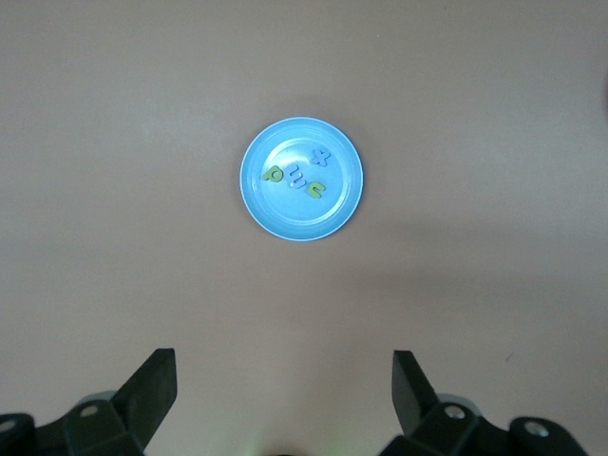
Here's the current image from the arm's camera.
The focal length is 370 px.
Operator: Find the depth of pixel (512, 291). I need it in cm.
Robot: 64.0 cm
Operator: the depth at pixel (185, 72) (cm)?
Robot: 59.2 cm
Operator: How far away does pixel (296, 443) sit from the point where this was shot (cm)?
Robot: 69.2 cm
